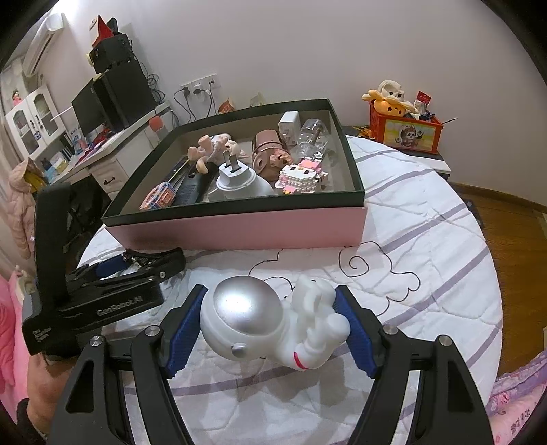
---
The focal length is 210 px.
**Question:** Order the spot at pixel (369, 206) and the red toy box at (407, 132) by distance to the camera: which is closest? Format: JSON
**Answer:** {"result": "spot at pixel (369, 206)"}

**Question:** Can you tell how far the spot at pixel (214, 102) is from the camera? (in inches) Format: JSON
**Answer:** {"result_in": 39.4}

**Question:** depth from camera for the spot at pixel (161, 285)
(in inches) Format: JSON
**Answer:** {"result_in": 7.4}

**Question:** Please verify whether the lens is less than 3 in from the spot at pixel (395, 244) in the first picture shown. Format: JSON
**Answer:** {"result": false}

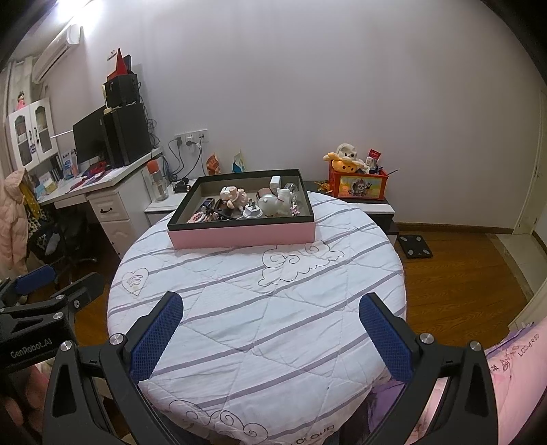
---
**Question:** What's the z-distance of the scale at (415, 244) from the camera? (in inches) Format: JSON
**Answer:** {"result_in": 52.7}

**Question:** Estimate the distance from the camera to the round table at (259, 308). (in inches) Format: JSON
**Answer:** {"result_in": 11.3}

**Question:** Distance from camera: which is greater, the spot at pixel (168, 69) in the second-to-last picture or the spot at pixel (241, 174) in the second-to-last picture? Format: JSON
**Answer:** {"result": "spot at pixel (168, 69) in the second-to-last picture"}

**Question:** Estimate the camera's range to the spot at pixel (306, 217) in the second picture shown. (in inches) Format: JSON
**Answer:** {"result_in": 14.3}

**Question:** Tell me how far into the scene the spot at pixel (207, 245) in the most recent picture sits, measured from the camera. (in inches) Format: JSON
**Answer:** {"result_in": 15.7}

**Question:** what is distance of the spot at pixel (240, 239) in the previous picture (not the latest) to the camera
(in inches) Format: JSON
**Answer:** {"result_in": 7.2}

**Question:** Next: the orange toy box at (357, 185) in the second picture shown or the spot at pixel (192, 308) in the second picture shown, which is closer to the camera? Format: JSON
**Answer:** {"result": "spot at pixel (192, 308) in the second picture shown"}

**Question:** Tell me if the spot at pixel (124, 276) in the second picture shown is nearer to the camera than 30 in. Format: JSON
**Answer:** {"result": true}

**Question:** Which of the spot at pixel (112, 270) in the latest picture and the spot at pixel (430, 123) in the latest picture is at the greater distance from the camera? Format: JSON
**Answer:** {"result": "spot at pixel (112, 270) in the latest picture"}

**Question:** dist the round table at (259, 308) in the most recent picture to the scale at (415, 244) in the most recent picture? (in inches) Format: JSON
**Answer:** {"result_in": 61.0}

